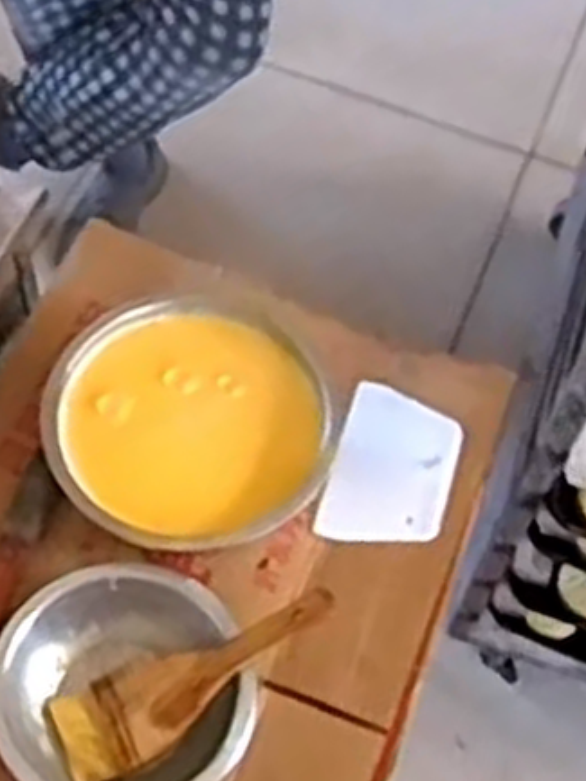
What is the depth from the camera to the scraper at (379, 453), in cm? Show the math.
Edges: (393, 388), (343, 543)
True size across the line of sight ≈ 13.5 cm
Apparent size = √((393 − 343)² + (543 − 388)²) = 163 px
Focal length ≈ 1300 px
Distance from the camera = focal length × true size ÷ apparent size = 1300 × 13.5 ÷ 163 = 107.7 cm
